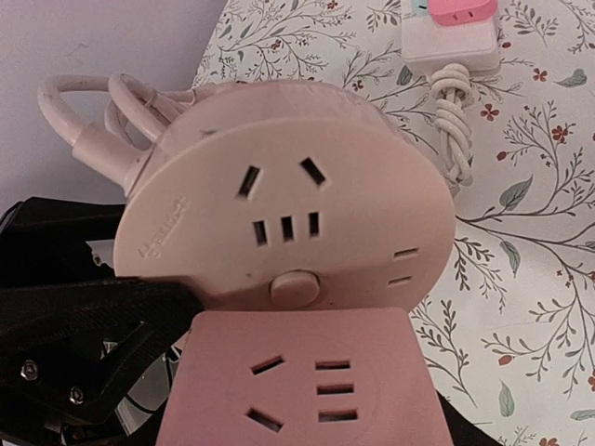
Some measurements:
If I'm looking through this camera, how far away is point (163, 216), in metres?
0.067 metres.
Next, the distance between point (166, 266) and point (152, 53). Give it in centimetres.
54.9 centimetres.
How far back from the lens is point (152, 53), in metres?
0.468 metres.
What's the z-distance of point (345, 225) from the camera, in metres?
0.078 metres.
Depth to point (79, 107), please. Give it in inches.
16.6 inches.
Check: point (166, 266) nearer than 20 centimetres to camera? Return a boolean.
True
